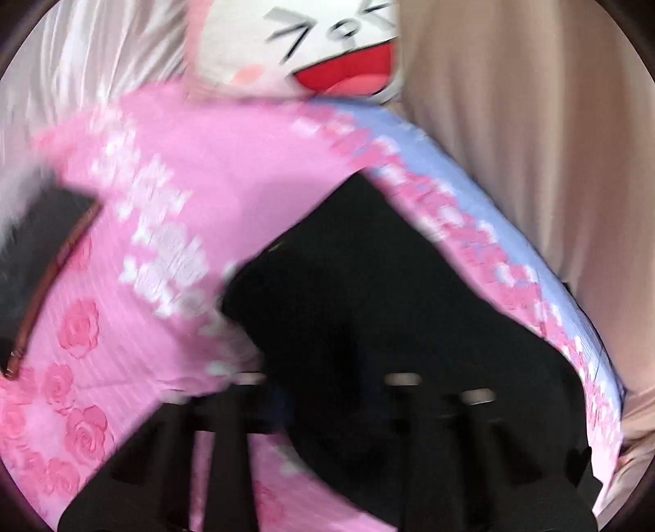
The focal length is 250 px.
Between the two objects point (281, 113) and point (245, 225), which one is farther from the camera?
point (281, 113)

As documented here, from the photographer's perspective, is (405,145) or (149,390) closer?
(149,390)

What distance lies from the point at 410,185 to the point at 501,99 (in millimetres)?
205

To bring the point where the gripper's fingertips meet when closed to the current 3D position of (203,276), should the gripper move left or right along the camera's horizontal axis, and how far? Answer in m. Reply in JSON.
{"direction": "left", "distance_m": 0.074}

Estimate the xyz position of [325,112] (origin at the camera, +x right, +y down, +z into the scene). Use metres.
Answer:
(-0.002, -0.228, 0.327)

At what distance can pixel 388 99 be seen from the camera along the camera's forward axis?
0.38 metres

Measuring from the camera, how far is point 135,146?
7.00 inches

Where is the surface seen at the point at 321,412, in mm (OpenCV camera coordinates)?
(-2, 72, 108)

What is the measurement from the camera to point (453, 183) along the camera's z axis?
13.17 inches

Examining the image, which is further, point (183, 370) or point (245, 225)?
point (245, 225)

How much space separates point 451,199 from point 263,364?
309 mm

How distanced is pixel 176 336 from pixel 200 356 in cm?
1.8

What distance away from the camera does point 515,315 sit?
223mm

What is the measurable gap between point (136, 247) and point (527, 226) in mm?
501

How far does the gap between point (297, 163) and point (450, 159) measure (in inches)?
11.71

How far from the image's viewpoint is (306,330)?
0.13 m

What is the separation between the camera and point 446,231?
0.839 feet

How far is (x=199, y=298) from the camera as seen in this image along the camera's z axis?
0.13 meters

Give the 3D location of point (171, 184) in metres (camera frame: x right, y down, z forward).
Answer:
(-0.124, -0.065, 0.167)

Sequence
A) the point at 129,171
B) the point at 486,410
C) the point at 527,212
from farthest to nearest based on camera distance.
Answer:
the point at 527,212 → the point at 129,171 → the point at 486,410

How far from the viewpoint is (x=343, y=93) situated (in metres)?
0.33

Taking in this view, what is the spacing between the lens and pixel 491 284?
23.6 cm

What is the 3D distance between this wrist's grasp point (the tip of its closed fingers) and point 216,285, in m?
0.07

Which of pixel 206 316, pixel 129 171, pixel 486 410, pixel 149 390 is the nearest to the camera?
pixel 486 410

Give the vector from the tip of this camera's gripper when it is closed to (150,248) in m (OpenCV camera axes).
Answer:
(-0.114, -0.046, 0.004)

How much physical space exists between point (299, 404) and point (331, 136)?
0.956ft

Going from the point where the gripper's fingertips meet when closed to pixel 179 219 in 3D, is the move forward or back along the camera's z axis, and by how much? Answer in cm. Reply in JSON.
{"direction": "forward", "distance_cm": 2.3}
